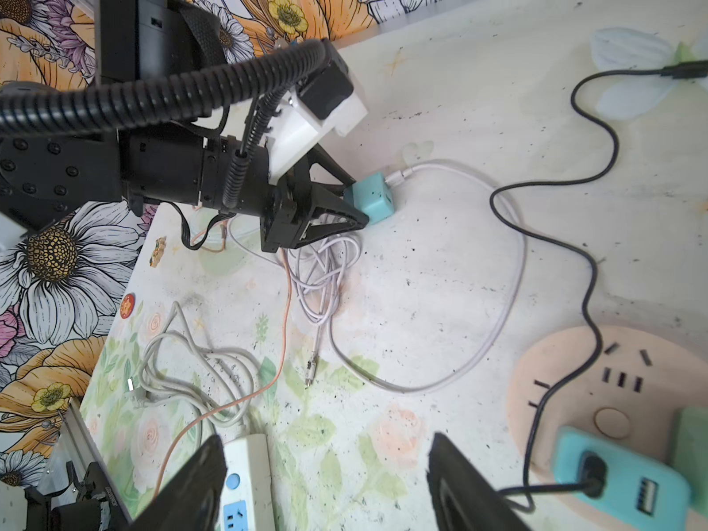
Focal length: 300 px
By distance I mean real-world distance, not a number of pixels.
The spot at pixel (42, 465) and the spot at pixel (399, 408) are 82.8 centimeters apart.
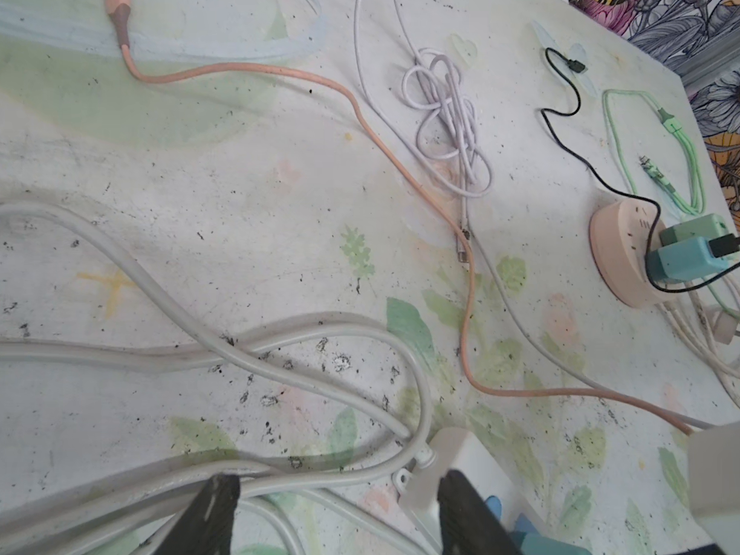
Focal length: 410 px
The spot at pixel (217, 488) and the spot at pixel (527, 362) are 28.4 centimeters apart.
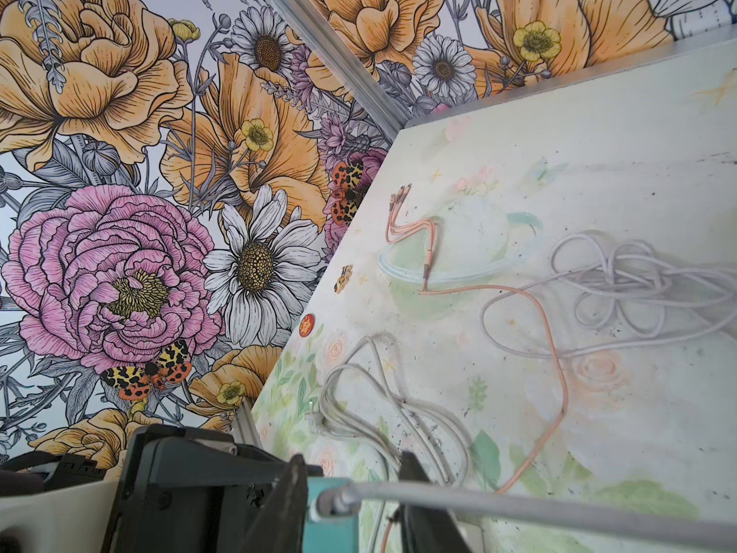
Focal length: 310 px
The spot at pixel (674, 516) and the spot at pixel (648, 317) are 13.4 centimeters apart.
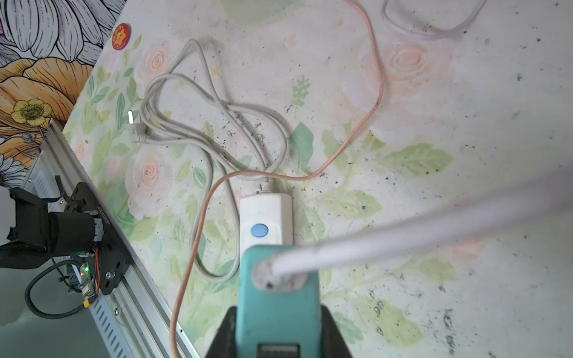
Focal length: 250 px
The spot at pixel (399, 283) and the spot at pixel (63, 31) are 70.1 centimeters apart.
